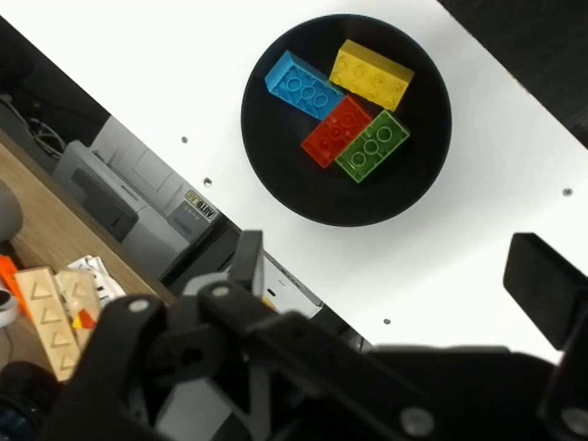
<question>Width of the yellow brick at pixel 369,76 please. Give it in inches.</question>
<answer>It's about 1.4 in across.</answer>
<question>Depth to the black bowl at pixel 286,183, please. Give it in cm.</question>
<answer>It's roughly 41.2 cm from the lens.</answer>
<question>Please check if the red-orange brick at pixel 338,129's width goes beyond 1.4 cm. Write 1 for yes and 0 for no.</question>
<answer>1</answer>
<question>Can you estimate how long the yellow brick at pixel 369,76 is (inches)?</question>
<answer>2.4 in end to end.</answer>
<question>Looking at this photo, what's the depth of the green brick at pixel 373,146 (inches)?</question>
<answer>Estimated at 15.4 in.</answer>
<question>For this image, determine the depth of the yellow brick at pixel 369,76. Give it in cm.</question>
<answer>About 35.9 cm from the camera.</answer>
